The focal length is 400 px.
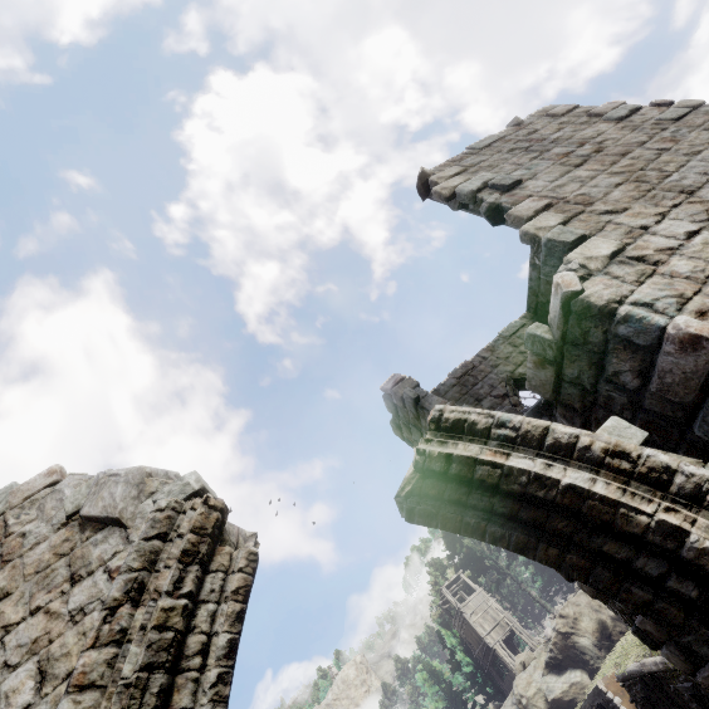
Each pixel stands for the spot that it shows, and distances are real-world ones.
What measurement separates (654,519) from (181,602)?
9.49 feet

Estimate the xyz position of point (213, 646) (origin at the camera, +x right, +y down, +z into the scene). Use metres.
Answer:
(-0.91, 1.87, 2.68)

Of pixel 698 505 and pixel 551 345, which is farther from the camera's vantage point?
pixel 551 345

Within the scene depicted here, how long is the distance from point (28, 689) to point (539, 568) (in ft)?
180

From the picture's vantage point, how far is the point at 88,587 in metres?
2.94

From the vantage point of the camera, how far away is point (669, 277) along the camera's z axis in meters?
3.83

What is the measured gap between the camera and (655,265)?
3997 mm

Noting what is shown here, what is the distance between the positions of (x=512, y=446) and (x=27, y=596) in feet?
12.0

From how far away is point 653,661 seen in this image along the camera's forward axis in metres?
12.8

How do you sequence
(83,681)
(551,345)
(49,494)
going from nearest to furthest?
(83,681) → (49,494) → (551,345)

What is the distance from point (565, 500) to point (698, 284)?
266 cm

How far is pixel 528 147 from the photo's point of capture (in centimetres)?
715

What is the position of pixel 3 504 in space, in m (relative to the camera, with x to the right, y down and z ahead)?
(-3.17, 1.35, 3.71)

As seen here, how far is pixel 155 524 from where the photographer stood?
2.92m

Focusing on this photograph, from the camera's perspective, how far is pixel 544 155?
672 centimetres

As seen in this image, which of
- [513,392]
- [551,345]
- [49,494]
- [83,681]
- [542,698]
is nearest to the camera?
[83,681]

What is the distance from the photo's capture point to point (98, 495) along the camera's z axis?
3404mm

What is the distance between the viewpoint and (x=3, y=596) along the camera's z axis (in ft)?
10.00

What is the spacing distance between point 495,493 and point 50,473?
13.1ft

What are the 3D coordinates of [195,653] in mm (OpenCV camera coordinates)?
(-986, 1847, 2583)

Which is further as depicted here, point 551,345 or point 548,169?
point 548,169

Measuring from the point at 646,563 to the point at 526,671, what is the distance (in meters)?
34.4

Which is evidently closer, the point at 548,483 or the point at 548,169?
the point at 548,483
